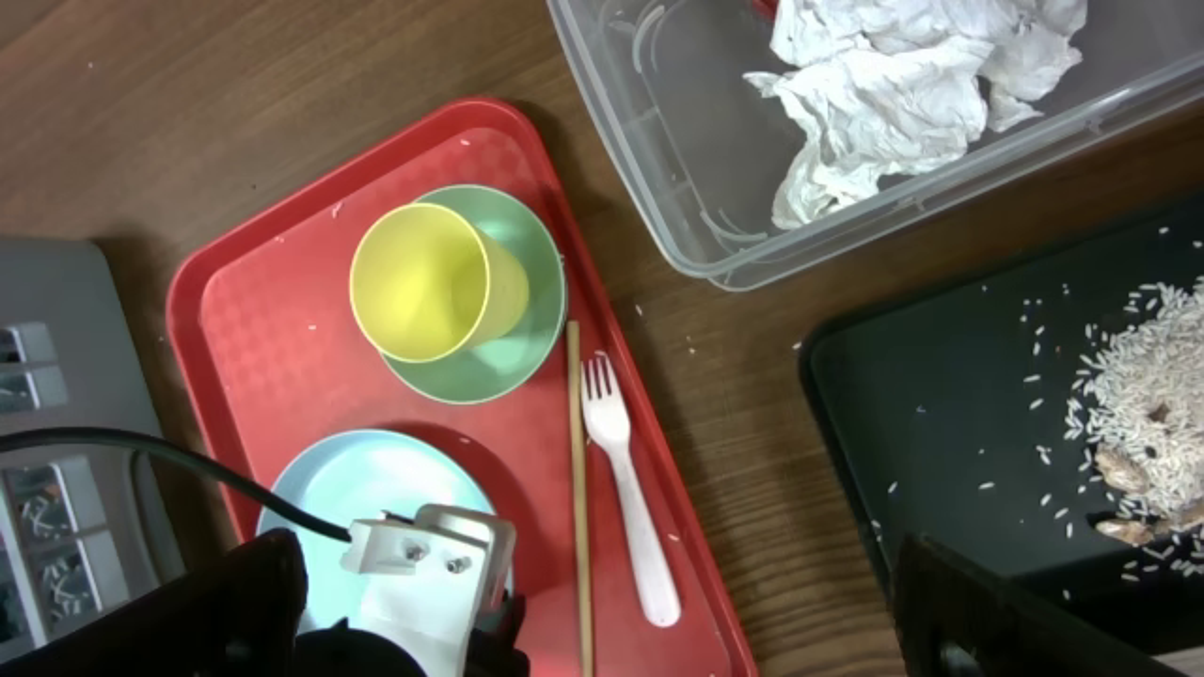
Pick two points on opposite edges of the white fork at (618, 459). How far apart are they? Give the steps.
Real size ≈ 15.7 cm
Edges: (588, 362), (669, 624)
Apparent size = √((669 − 588)² + (624 − 362)²) = 274 px
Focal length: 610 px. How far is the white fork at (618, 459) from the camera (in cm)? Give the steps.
Depth = focal length × real size ÷ apparent size = 610 × 15.7 ÷ 274 = 35.0 cm
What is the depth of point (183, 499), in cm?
44.6
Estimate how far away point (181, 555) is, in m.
0.445
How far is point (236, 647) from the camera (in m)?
0.079
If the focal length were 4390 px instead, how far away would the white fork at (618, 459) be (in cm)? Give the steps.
Depth = focal length × real size ÷ apparent size = 4390 × 15.7 ÷ 274 = 251.5 cm
